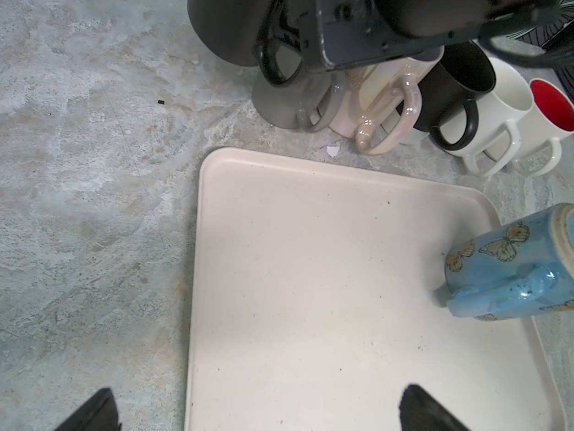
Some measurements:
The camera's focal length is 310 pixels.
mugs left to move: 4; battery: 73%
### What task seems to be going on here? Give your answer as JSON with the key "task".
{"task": "moving mugs on or off a tray"}

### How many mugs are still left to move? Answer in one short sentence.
There are 4 mugs left to move.

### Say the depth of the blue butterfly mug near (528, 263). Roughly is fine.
29 cm

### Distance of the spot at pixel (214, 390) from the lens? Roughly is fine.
24 cm

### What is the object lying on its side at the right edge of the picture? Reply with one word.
Mug

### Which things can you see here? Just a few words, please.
Several mugs, a pale tray, a grey countertop, gripper parts

